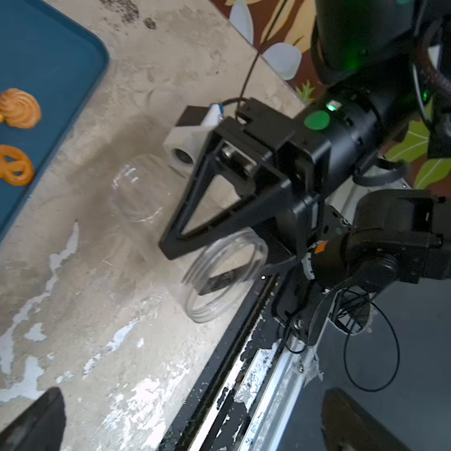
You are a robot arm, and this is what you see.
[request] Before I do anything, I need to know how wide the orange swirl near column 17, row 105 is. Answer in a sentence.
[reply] A grasp on the orange swirl near column 17, row 105 requires a jaw opening of about 3.6 centimeters.
